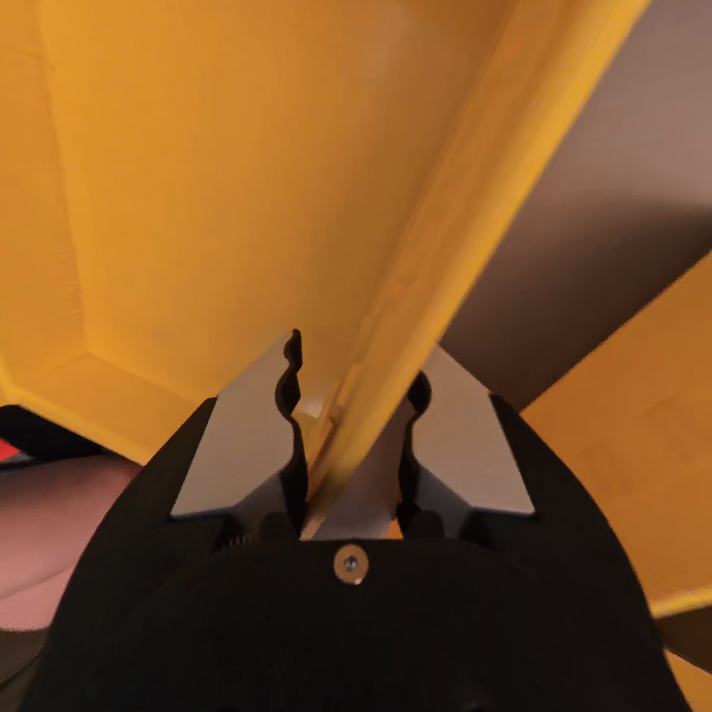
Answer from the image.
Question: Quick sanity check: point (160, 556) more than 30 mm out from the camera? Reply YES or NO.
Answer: YES

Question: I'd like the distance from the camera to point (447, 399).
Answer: About 90 mm from the camera.

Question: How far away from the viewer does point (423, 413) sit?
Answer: Looks like 87 mm.

